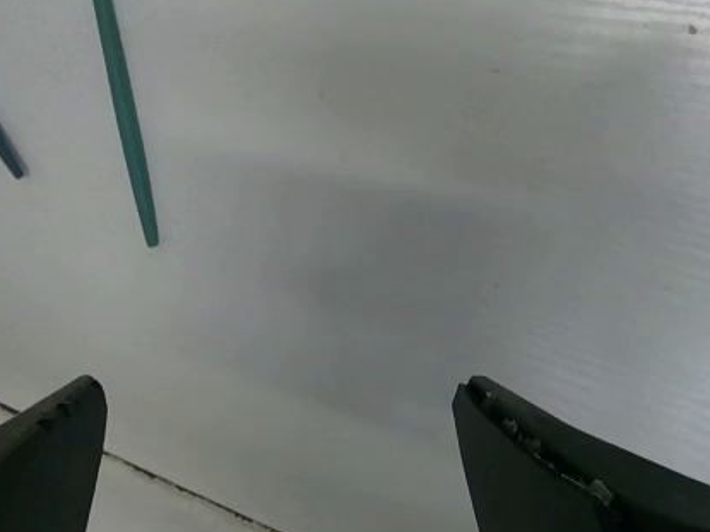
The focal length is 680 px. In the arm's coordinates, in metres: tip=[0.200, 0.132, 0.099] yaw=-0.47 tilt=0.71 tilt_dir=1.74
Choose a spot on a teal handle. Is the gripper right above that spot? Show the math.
Teal handle: at (130, 134)
Going straight down, the gripper lands at: (422, 269)
Offset right in the picture ≈ -0.125 m
Offset up in the picture ≈ 0.045 m
Picture right, in the arm's axes = (cos(yaw), sin(yaw)) = (cos(-0.47), sin(-0.47)) = (0.892, -0.453)
Picture up, in the arm's axes = (-sin(yaw), cos(yaw)) = (0.453, 0.892)
Move = offset right × picture right + offset up × picture up = -0.125 × (0.892, -0.453) + 0.045 × (0.453, 0.892) = (-0.091, 0.097) m
Goal = tip + move = (0.200, 0.132) + (-0.091, 0.097) = (0.109, 0.229) m
Distance to move = √((-0.091)² + 0.097²) = 0.133 m
Lined up (within 0.02 m)? 0.133 ≥ 0.02, so no
